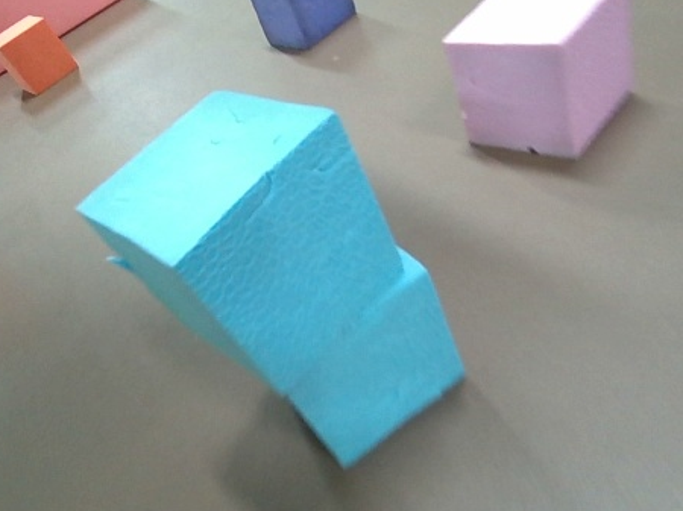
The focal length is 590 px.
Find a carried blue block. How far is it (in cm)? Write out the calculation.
Pixel: (392, 366)
Opposite edges: (305, 419), (441, 306)
Span in the image = √((441 − 305)² + (419 − 306)²) = 177 px
True span ≈ 6.1 cm
Distance = focal length × true span / span in the image = 590 × 6.1 / 177 = 20.3 cm
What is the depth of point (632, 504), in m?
0.182
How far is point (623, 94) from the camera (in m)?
0.296
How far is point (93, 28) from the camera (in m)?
0.787
